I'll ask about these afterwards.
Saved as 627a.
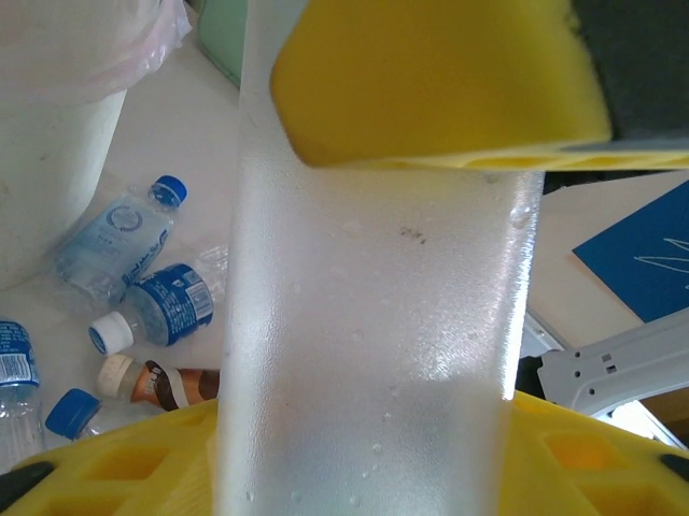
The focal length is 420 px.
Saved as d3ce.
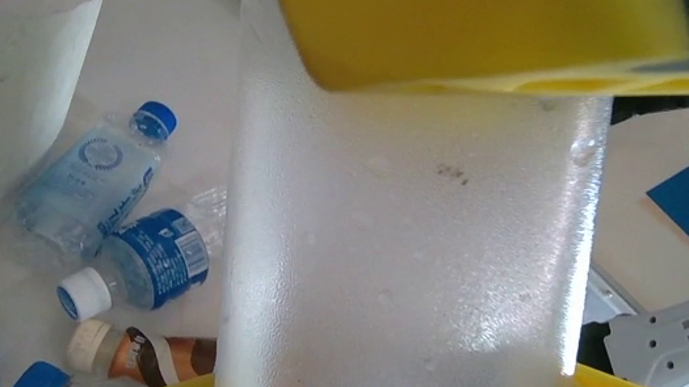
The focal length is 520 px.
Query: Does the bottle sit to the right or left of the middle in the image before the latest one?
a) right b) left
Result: b
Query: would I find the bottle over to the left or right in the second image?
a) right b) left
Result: b
